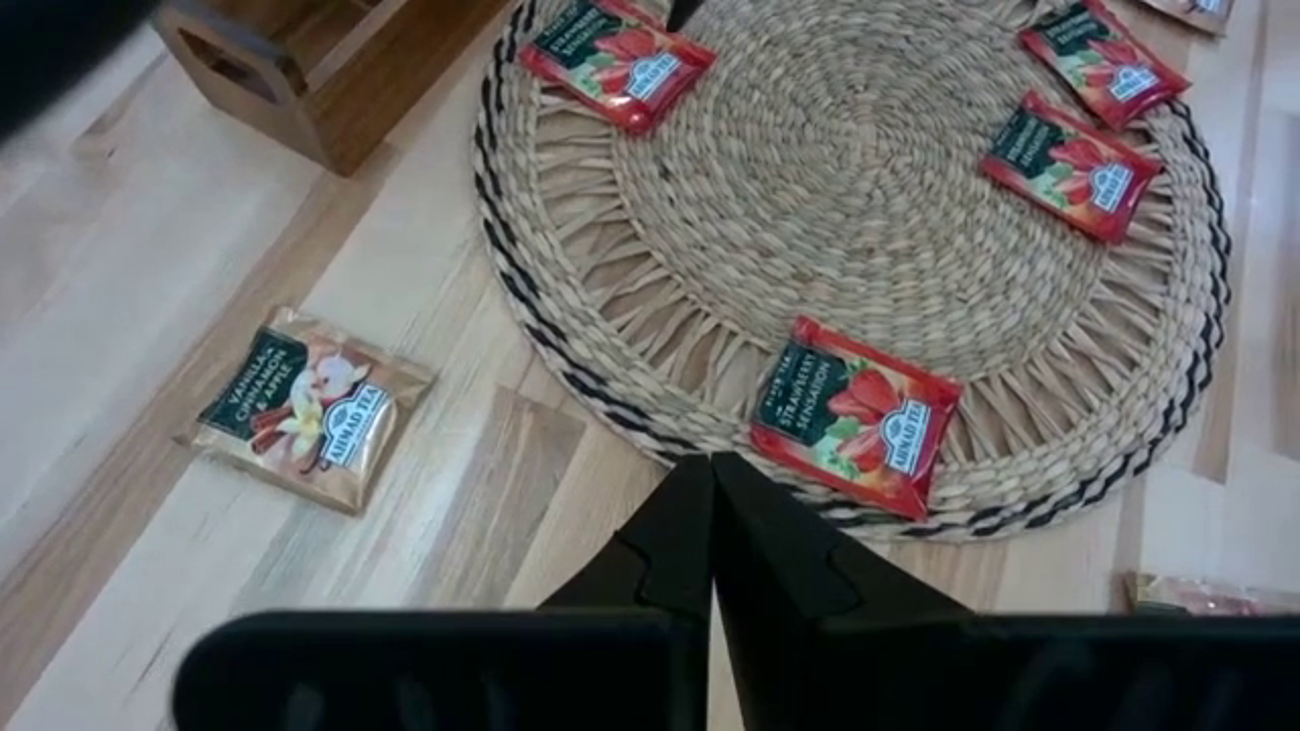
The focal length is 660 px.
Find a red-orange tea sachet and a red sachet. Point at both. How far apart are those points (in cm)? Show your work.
Red-orange tea sachet: pixel (1059, 161), depth: about 31.8 cm
Red sachet: pixel (602, 51), depth: about 31.7 cm
Gap in the image plane: about 22.9 cm
Depth gap = 31.8 - 31.7 = 0.1 cm
Straight-line distance = sqrt(gap in the image plane^2 + depth gap^2) = sqrt(22.9^2 + 0.1^2) = 22.9 cm
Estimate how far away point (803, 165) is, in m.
0.314
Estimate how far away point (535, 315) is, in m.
0.280
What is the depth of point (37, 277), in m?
0.271
